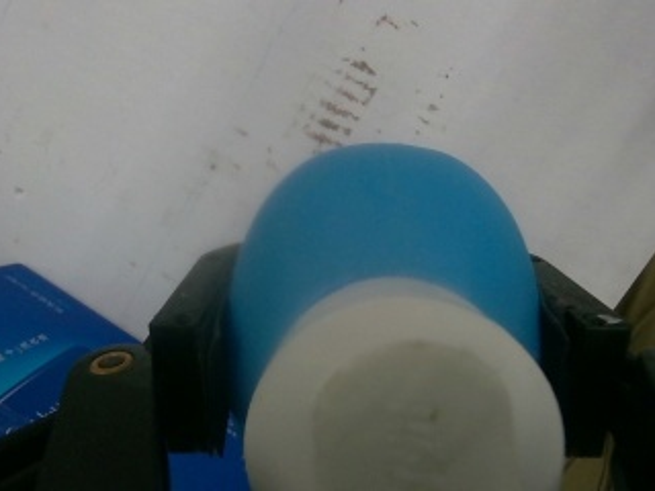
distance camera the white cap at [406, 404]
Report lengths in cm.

The camera is 5.6 cm from the white cap at [406, 404].

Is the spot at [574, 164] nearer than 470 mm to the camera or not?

yes

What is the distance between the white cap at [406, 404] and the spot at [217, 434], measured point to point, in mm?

40 mm

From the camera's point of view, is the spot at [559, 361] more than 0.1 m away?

no

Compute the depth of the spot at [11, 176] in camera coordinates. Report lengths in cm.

Estimated at 32.6 cm.

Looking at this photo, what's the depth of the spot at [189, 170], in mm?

Roughly 318 mm from the viewpoint.

